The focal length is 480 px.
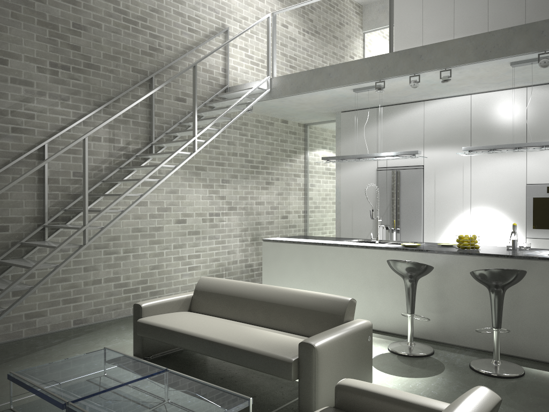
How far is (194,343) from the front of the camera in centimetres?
386

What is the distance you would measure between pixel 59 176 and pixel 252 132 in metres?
3.44

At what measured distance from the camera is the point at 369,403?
2.38m

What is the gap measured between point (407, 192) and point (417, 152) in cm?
145

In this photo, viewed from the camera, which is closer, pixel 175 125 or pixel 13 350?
pixel 13 350

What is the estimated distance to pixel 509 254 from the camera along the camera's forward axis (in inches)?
182

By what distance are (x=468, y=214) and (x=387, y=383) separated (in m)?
3.55

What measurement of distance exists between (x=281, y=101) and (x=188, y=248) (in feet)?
8.49

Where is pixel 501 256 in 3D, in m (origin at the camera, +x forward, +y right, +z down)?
(4.62, 2.20, 0.49)

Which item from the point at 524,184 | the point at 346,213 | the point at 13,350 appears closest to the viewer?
the point at 13,350

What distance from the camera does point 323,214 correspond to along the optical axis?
8.95 m

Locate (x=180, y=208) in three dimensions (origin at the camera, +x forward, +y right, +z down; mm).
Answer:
(6836, -1353, 42)

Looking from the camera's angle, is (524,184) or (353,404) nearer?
(353,404)

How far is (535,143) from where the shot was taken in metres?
5.00

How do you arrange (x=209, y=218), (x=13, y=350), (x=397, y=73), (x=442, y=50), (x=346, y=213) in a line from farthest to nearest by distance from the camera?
(x=346, y=213) → (x=209, y=218) → (x=397, y=73) → (x=442, y=50) → (x=13, y=350)

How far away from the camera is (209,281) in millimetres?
4833

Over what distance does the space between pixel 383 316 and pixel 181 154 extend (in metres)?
3.09

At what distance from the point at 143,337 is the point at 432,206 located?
4522 millimetres

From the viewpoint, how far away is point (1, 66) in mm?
4979

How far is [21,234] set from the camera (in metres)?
5.14

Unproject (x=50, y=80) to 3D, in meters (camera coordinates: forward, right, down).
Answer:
(5.37, -2.53, -1.42)

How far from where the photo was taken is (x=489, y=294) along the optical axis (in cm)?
423

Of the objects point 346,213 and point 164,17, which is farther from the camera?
point 346,213
